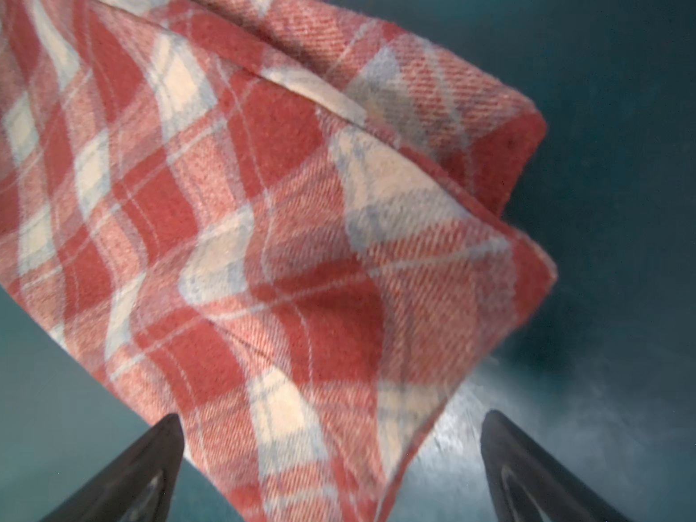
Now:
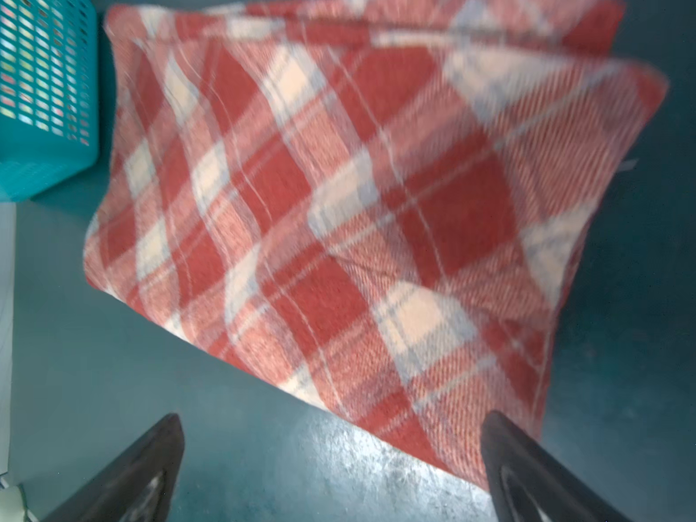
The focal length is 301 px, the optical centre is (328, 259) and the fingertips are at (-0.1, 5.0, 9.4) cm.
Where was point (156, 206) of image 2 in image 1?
[41, 185]
